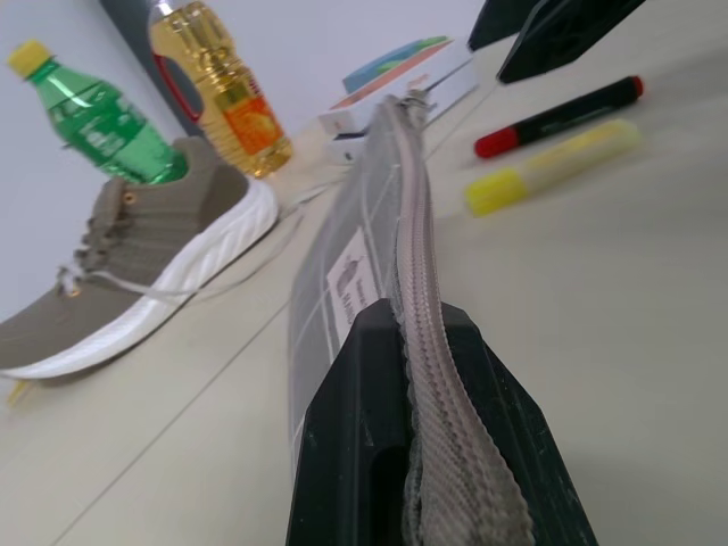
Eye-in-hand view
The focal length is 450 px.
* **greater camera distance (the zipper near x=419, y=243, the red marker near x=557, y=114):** the red marker
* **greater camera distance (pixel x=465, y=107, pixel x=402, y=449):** pixel x=465, y=107
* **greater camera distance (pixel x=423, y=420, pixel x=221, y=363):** pixel x=221, y=363
